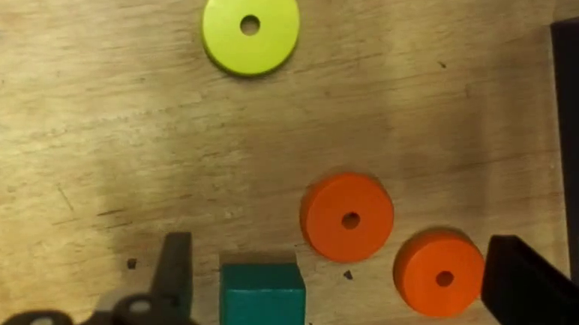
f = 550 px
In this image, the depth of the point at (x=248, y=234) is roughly 22.7 cm.
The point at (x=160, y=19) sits 20.3 cm from the camera.
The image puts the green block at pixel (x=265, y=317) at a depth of 20.9 cm.
